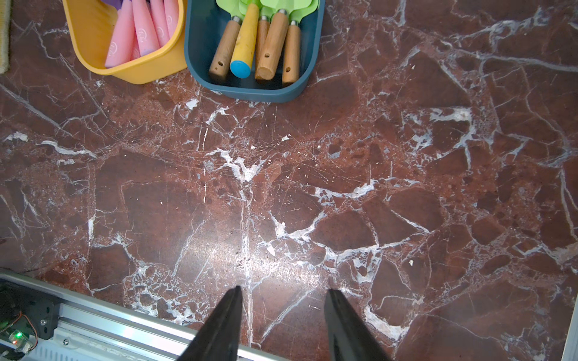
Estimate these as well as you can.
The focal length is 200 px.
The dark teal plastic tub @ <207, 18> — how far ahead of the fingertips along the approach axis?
About 282 millimeters
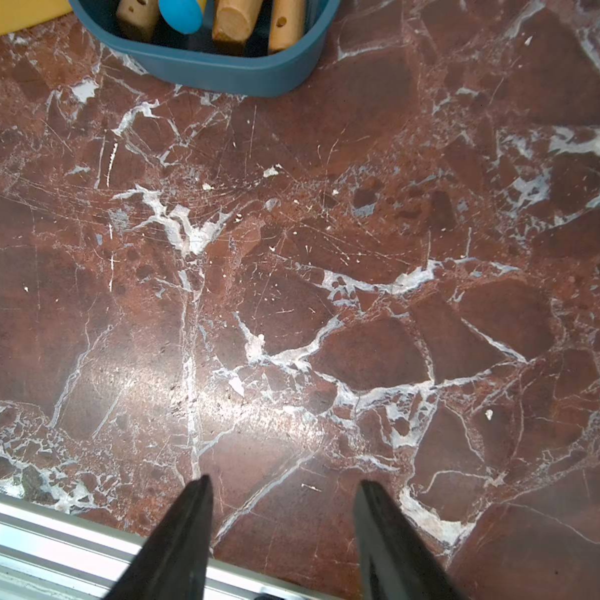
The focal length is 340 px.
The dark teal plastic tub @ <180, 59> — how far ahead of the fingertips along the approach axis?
About 166 millimeters
